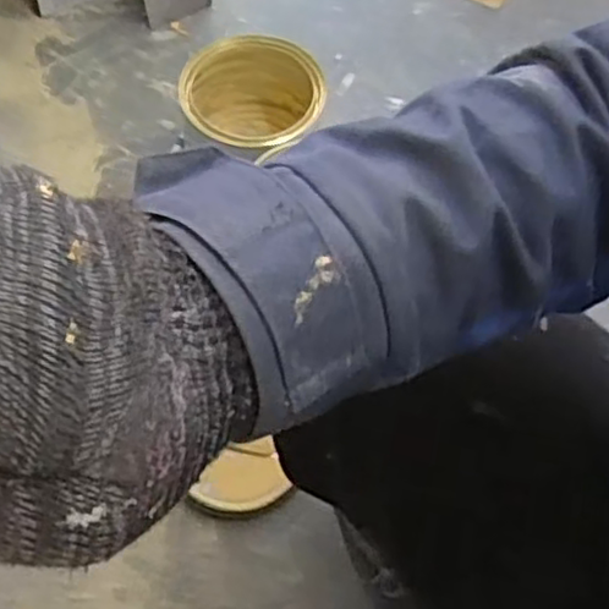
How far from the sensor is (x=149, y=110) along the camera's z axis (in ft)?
3.264

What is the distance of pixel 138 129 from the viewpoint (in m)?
0.980

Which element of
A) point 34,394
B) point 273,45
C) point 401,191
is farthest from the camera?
point 273,45

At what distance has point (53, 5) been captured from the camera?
104.1 cm

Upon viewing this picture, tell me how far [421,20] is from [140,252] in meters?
1.001

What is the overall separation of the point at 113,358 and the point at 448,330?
0.423 ft

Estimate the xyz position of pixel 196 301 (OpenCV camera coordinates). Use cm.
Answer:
(-3.1, -0.2, 22.3)

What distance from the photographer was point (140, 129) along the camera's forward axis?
98.0 centimetres

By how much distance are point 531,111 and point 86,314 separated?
18.9 centimetres

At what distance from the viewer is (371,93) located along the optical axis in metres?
1.028

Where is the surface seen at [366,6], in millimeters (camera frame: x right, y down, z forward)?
(89, -430, 1097)

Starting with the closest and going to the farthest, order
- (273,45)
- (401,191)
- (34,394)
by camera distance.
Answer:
(34,394) → (401,191) → (273,45)

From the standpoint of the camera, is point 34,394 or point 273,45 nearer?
point 34,394

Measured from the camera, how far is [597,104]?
29.6cm

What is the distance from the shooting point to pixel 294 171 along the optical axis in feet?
0.862

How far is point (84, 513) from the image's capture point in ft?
0.610

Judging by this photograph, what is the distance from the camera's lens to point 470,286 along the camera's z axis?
0.272 m

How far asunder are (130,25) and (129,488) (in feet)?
3.236

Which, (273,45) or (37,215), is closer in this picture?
(37,215)

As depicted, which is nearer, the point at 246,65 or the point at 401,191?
the point at 401,191

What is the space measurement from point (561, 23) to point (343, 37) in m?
0.326

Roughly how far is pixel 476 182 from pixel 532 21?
0.962 m

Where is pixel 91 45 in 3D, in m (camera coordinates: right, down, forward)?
(-0.295, -0.358, 1.031)
